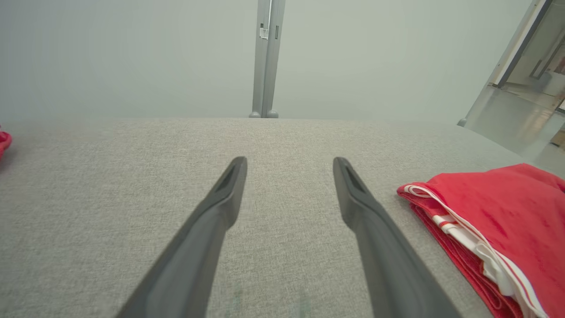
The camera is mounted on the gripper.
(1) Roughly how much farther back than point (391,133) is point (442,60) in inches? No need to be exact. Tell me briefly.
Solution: Roughly 14 in farther from the camera.
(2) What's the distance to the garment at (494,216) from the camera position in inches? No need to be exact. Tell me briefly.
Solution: The depth is 8 in.
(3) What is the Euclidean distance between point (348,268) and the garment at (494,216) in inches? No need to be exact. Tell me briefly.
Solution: approx 7 in
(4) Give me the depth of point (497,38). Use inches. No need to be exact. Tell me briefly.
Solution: The depth is 31 in.
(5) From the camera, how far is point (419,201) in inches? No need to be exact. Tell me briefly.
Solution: Around 9 in.
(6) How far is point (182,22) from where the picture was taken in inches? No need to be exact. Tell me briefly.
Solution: 21 in from the camera.
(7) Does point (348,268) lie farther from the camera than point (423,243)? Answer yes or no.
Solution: no
